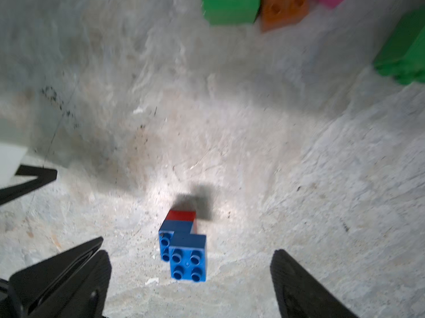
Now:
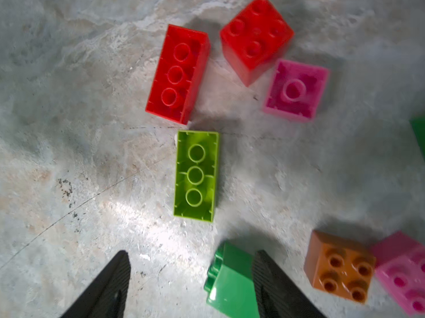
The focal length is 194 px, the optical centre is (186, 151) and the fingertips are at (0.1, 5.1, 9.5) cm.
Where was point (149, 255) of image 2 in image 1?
[141, 106]
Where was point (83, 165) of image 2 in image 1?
[55, 63]
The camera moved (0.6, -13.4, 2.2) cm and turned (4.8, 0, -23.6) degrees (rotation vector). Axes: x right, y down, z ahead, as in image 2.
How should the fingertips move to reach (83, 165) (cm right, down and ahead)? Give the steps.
In image 1: (55, 63)
Lens distortion: small
Without the rotation = (55, 63) rotated by (-4.8, 0, 23.6) degrees = (102, 39)
Parallax in y = 39 - 165 = -126 px
Pixels from centre = 39 - 151 = -112 px
Depth = (focal length * move down - pixels from centre * move ahead) / parallax = (194 * (-13.4) - (-112) * 2.2) / (-126) = (-2599.6 - (-246.4)) / (-126) = -2353.2 / (-126) = 18.7 cm
Right of the camera = (x - centre x) * depth / focal length = (83 - 186) * 18.7 / 194 = -9.9 cm
Down from the camera = (y - centre y) * depth / focal length = (165 - 151) * 18.7 / 194 = 1.3 cm
From the fingertips = (right, down, depth) - fingertips = (-9.9, 1.3, 18.7) - (0.1, 5.1, 9.5) = (-10.0, -3.8, 9.2) cm
Between the fingers? no
